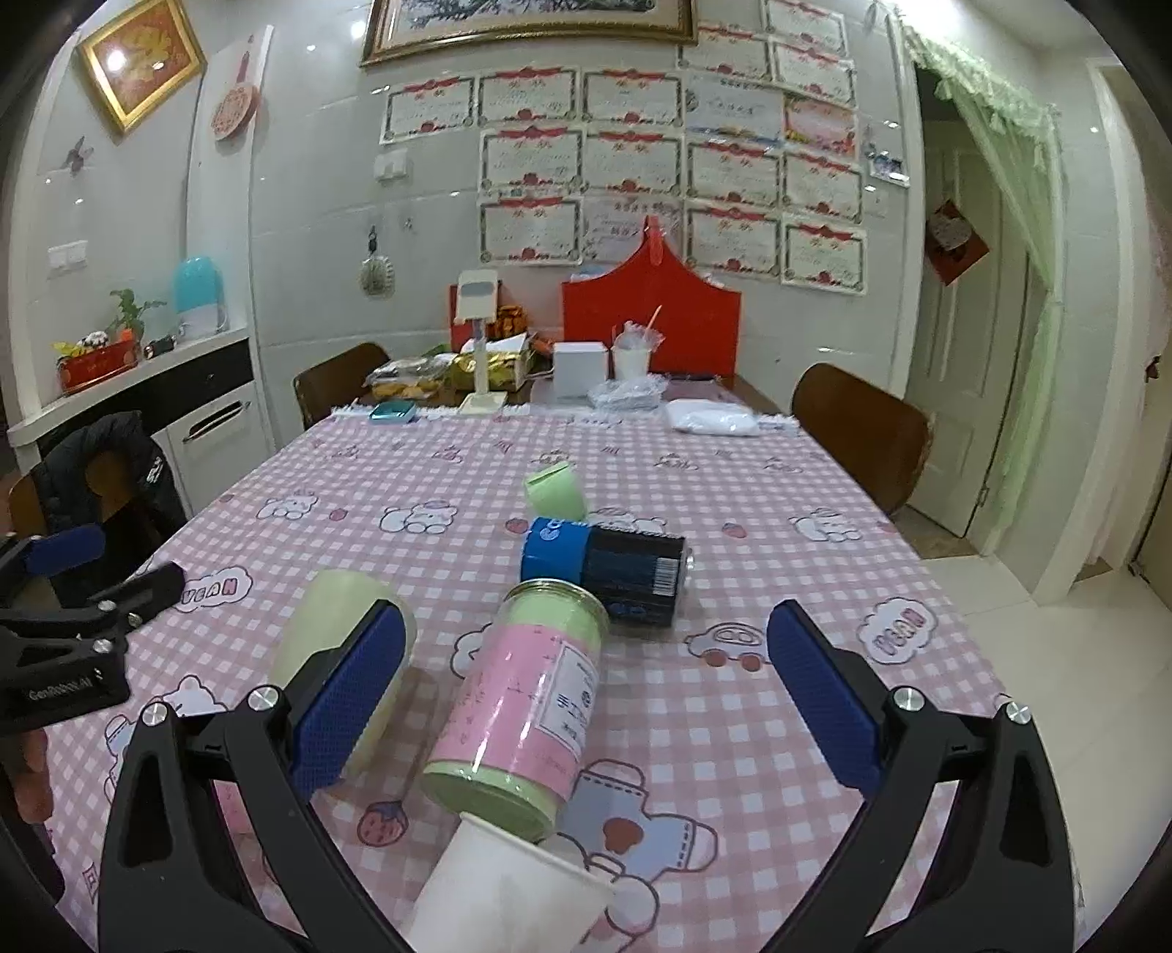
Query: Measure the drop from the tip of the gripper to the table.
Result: 146 millimeters
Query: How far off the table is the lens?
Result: 237 millimeters
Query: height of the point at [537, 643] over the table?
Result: 66 millimeters
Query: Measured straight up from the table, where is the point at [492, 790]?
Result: 61 millimeters
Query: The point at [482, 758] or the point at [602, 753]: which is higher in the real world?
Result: the point at [482, 758]
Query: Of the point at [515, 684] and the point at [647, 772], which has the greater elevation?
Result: the point at [515, 684]
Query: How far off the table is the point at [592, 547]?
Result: 62 millimeters
